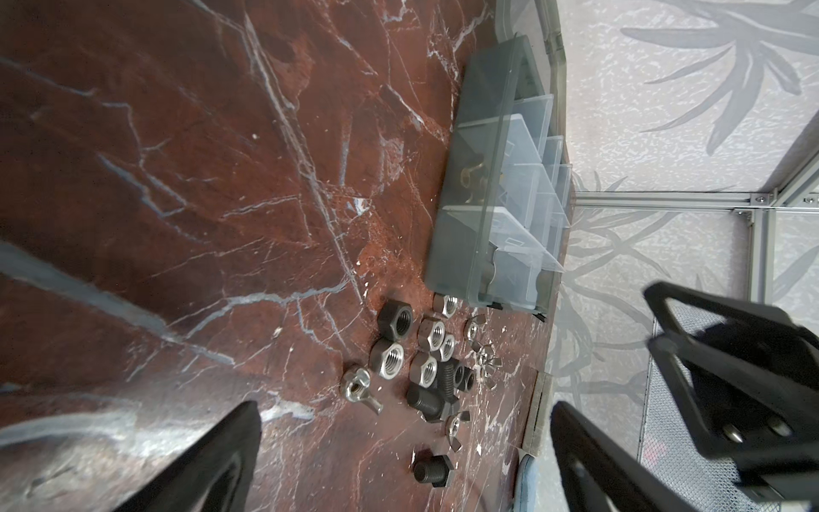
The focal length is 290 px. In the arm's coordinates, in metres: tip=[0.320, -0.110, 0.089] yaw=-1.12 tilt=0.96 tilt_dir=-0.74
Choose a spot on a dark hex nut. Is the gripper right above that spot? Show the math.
Dark hex nut: pixel (396, 312)
Where the gripper would land: (275, 349)
Offset right in the image ~ 0.077 m
Offset up in the image ~ -0.002 m
Image right, in the arm's axes = (cos(yaw), sin(yaw)) = (cos(-1.12), sin(-1.12)) = (0.436, -0.900)
Image up, in the arm's axes = (-sin(yaw), cos(yaw)) = (0.900, 0.436)
Move = offset right * image right + offset up * image up = 0.077 * (0.436, -0.900) + (-0.002) * (0.900, 0.436) = (0.032, -0.070) m
New position = tip + move = (0.320, -0.110) + (0.032, -0.070) = (0.352, -0.180) m
Length of the move = sqrt(0.032**2 + (-0.070)**2) = 0.077 m
Lined up (within 0.02 m)? 0.077 >= 0.02, so no
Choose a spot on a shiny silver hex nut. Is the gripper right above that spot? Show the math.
Shiny silver hex nut: pixel (430, 331)
Where the gripper would land: (275, 349)
Offset right in the image ~ 0.123 m
Offset up in the image ~ -0.031 m, after correcting for the viewing angle (in raw pixels, the point is above the landing spot)
Image right, in the arm's axes = (cos(yaw), sin(yaw)) = (cos(-1.12), sin(-1.12)) = (0.436, -0.900)
Image up, in the arm's axes = (-sin(yaw), cos(yaw)) = (0.900, 0.436)
Move = offset right * image right + offset up * image up = 0.123 * (0.436, -0.900) + (-0.031) * (0.900, 0.436) = (0.026, -0.124) m
New position = tip + move = (0.320, -0.110) + (0.026, -0.124) = (0.346, -0.234) m
Length of the move = sqrt(0.026**2 + (-0.124)**2) = 0.127 m
Lined up (within 0.02 m)? 0.127 >= 0.02, so no
